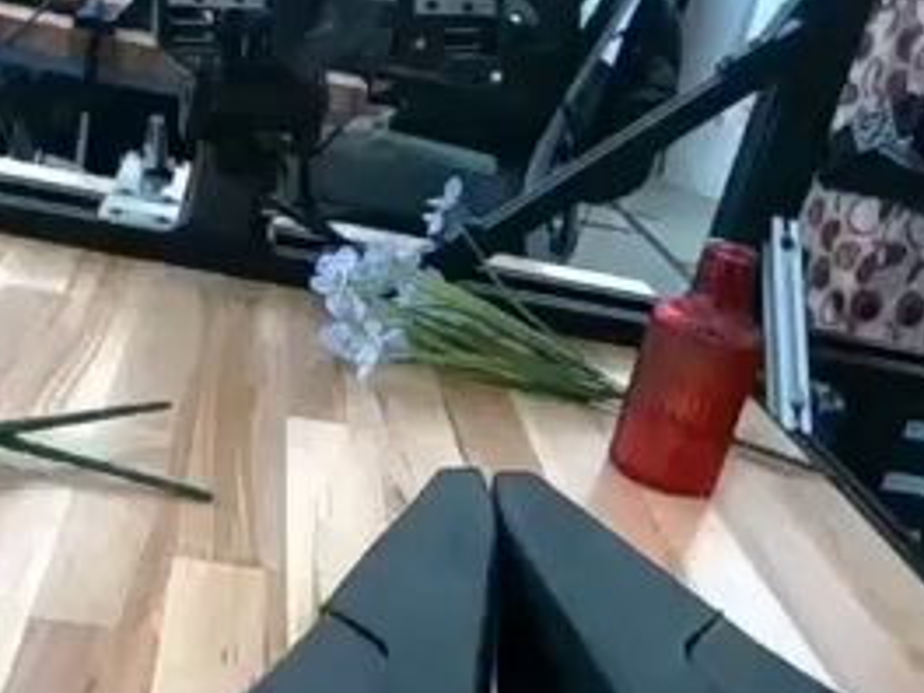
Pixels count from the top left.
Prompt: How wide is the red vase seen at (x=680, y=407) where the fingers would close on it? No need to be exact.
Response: I'd put it at 0.05 m.

